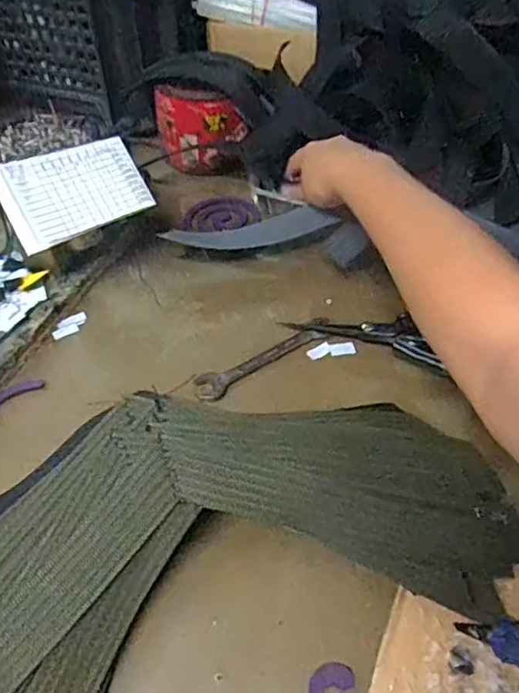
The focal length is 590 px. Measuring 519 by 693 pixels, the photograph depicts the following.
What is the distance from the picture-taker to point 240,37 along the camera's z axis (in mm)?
667

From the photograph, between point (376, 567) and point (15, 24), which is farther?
point (15, 24)

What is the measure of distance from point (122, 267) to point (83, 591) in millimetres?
309

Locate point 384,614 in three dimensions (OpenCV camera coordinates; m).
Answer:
(0.070, 0.150, 0.327)

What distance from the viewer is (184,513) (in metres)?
0.316

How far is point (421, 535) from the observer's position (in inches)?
13.01

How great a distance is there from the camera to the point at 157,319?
0.485 meters

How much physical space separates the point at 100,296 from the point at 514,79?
0.397 m

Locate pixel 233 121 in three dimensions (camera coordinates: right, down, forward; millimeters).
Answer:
(-26, -226, 600)

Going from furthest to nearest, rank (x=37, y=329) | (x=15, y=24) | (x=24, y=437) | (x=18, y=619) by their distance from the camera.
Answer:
(x=15, y=24) → (x=37, y=329) → (x=24, y=437) → (x=18, y=619)

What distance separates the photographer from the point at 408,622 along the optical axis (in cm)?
32.3

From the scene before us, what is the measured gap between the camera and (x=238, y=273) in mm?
536

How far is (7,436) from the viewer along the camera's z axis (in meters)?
0.409

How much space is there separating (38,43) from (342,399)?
0.534 m

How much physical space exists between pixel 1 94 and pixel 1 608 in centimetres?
65.2

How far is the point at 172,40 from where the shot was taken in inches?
25.03

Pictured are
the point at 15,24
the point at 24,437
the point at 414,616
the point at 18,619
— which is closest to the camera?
the point at 18,619

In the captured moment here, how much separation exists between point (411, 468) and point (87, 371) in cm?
24.8

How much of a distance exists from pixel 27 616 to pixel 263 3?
635 mm

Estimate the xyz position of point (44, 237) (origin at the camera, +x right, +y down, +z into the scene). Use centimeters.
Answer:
(-15.4, -7.8, 42.5)

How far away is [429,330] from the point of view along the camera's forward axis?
337 mm

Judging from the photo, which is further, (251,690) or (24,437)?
(24,437)

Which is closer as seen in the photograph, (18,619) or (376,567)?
(18,619)
